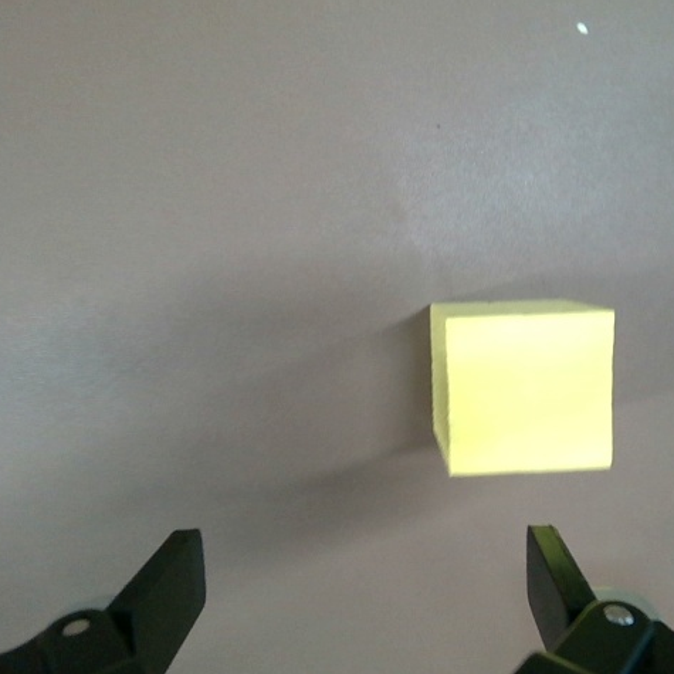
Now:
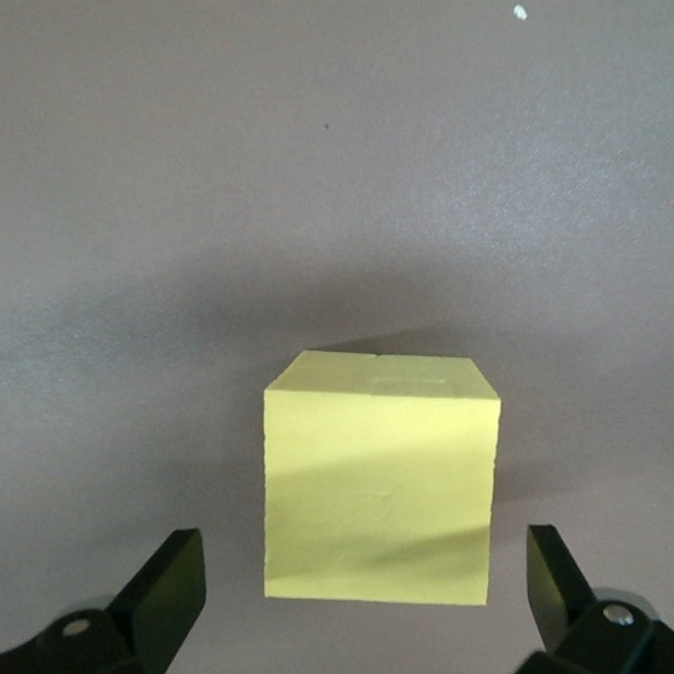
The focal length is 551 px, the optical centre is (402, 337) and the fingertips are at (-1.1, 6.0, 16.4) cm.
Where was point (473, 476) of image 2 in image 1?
[597, 370]
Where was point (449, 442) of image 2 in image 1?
[579, 346]
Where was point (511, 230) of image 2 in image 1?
[585, 197]
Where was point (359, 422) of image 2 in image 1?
[515, 335]
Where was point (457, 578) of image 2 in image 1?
[589, 447]
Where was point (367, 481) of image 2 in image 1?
[521, 381]
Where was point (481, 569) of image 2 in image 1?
[606, 440]
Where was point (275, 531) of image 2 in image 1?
[456, 424]
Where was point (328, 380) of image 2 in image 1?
[482, 312]
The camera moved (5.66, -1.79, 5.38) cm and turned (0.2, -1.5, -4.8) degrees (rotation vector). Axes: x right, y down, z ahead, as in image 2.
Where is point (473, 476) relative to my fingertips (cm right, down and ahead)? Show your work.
Match in image 1: (597, 370)
Lens distortion: small
Corrected for the turn = (597, 370) rotated by (-0.2, 1.5, 4.8) degrees = (610, 389)
Parallax in x = 610 - 473 = 137 px
Pixels from centre = 610 - 402 = 208 px
Depth = (focal length * move right - pixels from centre * move ahead) / parallax = (551 * 5.66 - 208 * 5.38) / 137 = (3118.66 - 1119.04) / 137 = 1999.62 / 137 = 14.6 cm
Right of the camera = (x - centre x) * depth / focal length = (473 - 402) * 14.6 / 551 = 1.9 cm
Down from the camera = (y - centre y) * depth / focal length = (476 - 337) * 14.6 / 551 = 3.7 cm
From the fingertips = (right, down, depth) - fingertips = (1.9, 3.7, 14.6) - (-1.1, 6.0, 16.4) = (3.0, -2.3, -1.8) cm
Between the fingers? no
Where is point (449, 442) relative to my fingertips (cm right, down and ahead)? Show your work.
Match in image 1: (579, 346)
Lens distortion: small
Corrected for the turn = (579, 346) rotated by (-0.2, 1.5, 4.8) degrees = (594, 364)
Parallax in x = 594 - 449 = 145 px
Pixels from centre = 594 - 402 = 192 px
Depth = (focal length * move right - pixels from centre * move ahead) / parallax = (551 * 5.66 - 192 * 5.38) / 145 = (3118.66 - 1032.96) / 145 = 2085.7 / 145 = 14.4 cm
Right of the camera = (x - centre x) * depth / focal length = (449 - 402) * 14.4 / 551 = 1.2 cm
Down from the camera = (y - centre y) * depth / focal length = (442 - 337) * 14.4 / 551 = 2.7 cm
From the fingertips = (right, down, depth) - fingertips = (1.2, 2.7, 14.4) - (-1.1, 6.0, 16.4) = (2.3, -3.3, -2.0) cm
Between the fingers? no
